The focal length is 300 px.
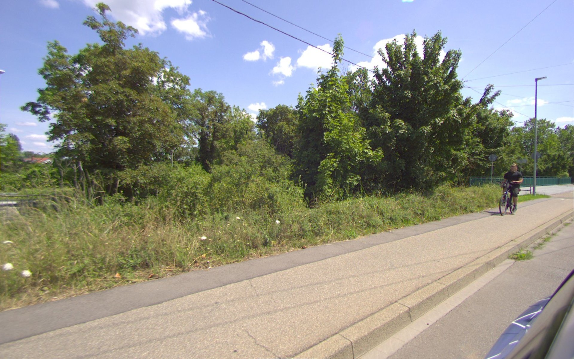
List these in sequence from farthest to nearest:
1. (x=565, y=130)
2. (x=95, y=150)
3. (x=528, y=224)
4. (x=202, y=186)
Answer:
(x=565, y=130), (x=95, y=150), (x=528, y=224), (x=202, y=186)

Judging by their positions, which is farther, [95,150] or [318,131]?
[95,150]

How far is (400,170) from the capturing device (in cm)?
1108

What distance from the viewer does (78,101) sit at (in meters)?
13.7

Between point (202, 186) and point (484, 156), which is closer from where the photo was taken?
point (202, 186)

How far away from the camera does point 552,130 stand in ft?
217

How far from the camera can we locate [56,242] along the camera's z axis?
10933 mm

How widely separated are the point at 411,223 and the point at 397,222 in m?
0.57

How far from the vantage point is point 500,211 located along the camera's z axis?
11.3 metres

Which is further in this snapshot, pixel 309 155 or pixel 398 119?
pixel 398 119

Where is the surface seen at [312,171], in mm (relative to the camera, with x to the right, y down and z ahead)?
(803, -111, 8216)

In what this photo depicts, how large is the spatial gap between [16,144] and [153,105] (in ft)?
45.4

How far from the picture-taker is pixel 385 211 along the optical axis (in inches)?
300

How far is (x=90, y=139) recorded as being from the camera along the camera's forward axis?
13138 millimetres

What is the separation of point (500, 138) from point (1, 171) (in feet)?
144

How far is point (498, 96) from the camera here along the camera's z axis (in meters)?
9.51

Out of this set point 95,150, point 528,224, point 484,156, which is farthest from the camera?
point 484,156

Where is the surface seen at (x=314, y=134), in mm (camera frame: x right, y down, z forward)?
(862, -1109, 8171)

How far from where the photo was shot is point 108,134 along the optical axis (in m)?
13.1

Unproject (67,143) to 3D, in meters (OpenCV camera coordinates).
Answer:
(-9.03, -1.30, 12.42)

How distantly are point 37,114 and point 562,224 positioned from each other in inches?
1389

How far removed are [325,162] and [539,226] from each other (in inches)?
257

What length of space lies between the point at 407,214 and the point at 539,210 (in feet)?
26.9
